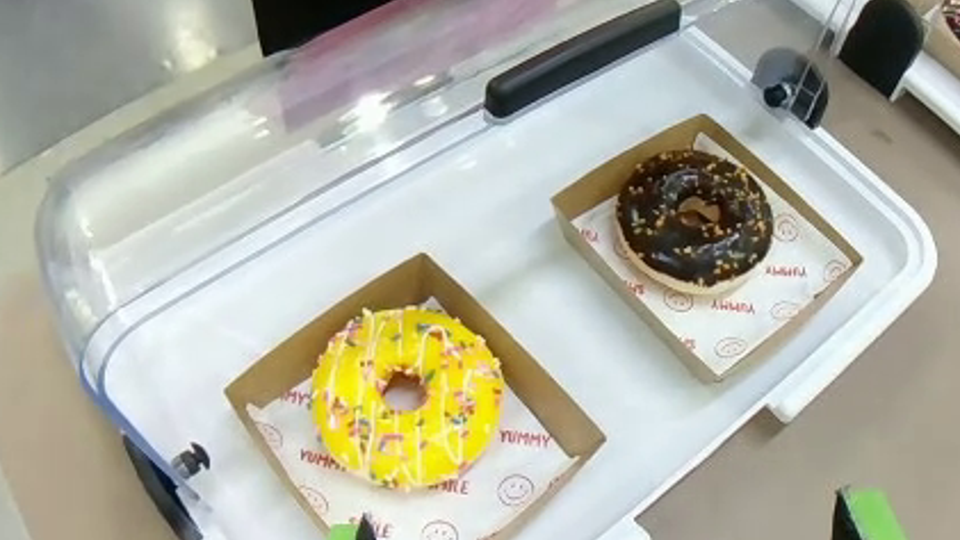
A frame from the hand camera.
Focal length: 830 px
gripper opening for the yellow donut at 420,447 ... 93 mm
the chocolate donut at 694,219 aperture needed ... 91 mm
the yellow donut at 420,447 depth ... 379 mm
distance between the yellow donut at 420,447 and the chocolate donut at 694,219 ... 206 mm
